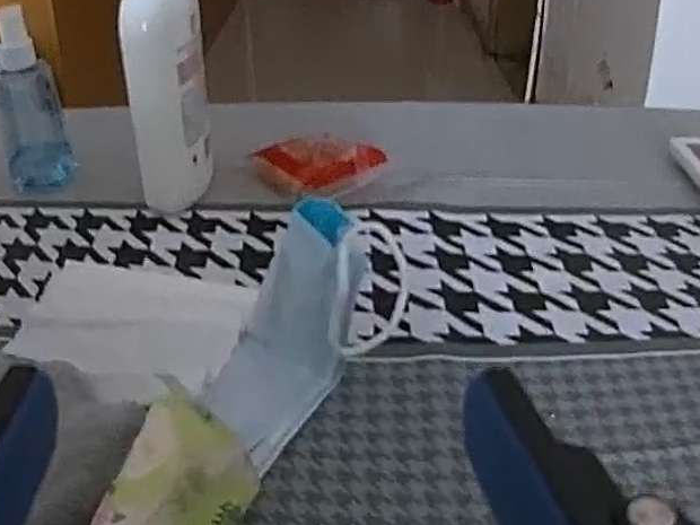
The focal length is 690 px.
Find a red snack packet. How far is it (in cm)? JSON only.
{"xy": [311, 163], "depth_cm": 43.0}
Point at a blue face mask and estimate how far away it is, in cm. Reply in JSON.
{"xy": [291, 351], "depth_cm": 29.7}
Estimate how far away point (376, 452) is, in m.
0.261
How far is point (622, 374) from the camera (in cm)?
28.1
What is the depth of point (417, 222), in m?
0.404
